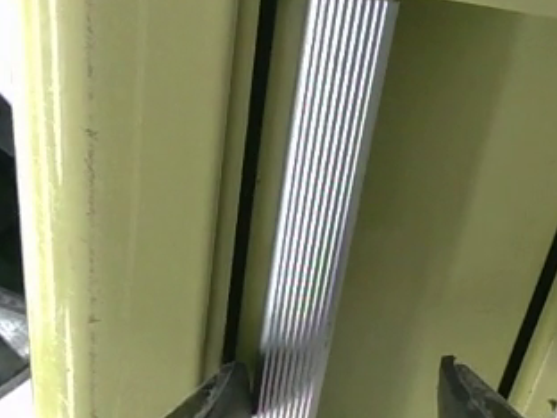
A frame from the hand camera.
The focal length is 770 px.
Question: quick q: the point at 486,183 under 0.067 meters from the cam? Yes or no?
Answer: No

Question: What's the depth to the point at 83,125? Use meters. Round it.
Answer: 0.12 meters

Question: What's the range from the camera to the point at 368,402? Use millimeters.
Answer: 155 millimeters

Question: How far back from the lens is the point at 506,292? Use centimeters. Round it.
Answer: 14 centimeters

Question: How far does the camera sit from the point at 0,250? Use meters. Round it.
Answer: 0.35 meters

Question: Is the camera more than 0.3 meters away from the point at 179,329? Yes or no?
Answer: No

